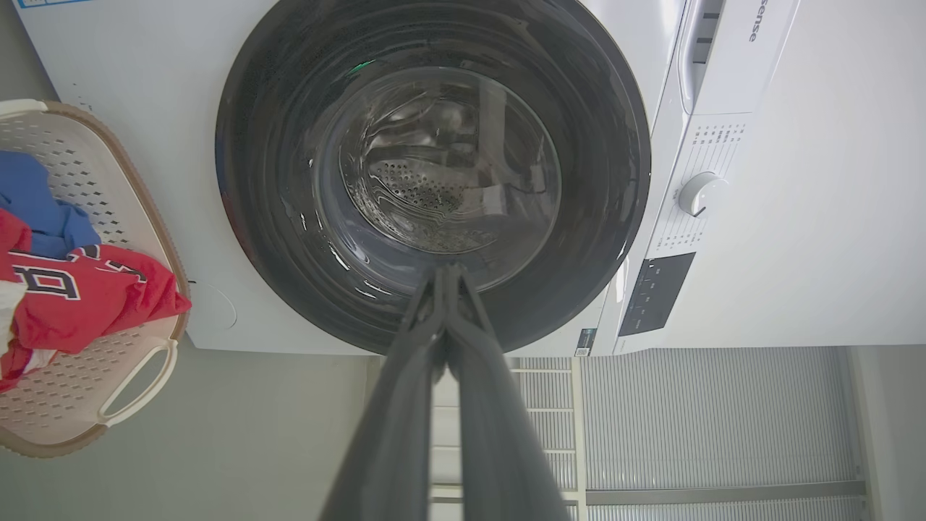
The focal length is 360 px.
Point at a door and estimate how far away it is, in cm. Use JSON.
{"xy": [434, 158], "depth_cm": 46.5}
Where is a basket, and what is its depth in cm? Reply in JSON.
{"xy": [93, 180], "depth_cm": 37.6}
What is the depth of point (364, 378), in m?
1.662
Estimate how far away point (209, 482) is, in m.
0.693
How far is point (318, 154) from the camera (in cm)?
43.6
